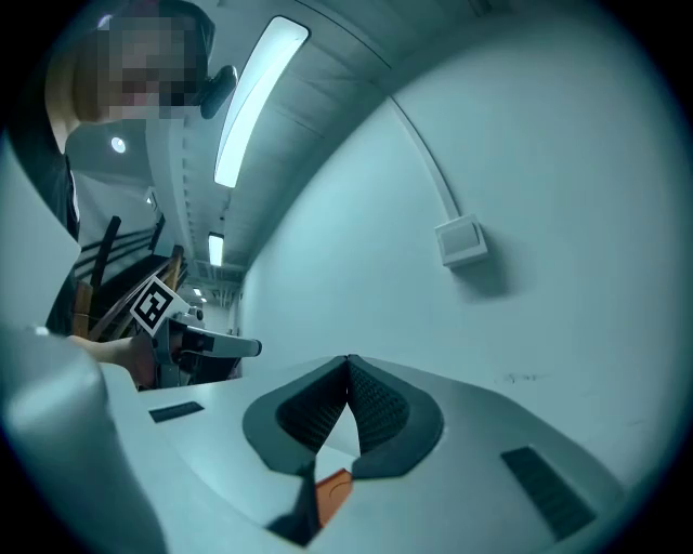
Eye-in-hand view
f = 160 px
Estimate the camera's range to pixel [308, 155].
Somewhere near 1.245 metres.

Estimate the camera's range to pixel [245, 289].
Somewhere near 2.728 metres.

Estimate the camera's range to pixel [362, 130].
Somewhere near 0.667 metres.

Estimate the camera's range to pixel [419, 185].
Somewhere near 0.399 metres.

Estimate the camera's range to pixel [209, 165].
Somewhere near 1.117 metres.

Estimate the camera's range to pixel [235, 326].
Somewhere near 3.187 metres.

